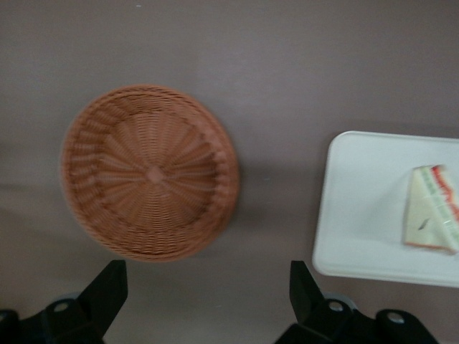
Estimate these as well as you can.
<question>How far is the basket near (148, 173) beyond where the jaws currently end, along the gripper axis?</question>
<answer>33.4 centimeters ahead.</answer>
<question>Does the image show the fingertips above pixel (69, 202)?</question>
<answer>No.</answer>
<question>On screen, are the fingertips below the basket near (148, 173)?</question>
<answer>Yes.</answer>
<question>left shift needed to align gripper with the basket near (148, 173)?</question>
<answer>yes</answer>
